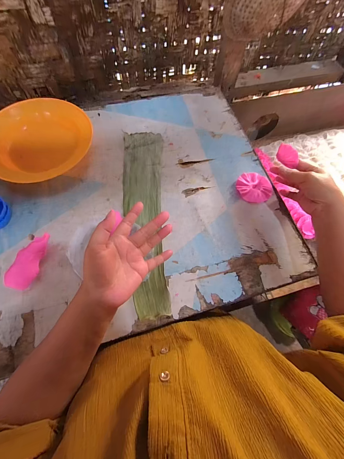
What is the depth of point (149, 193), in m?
0.42
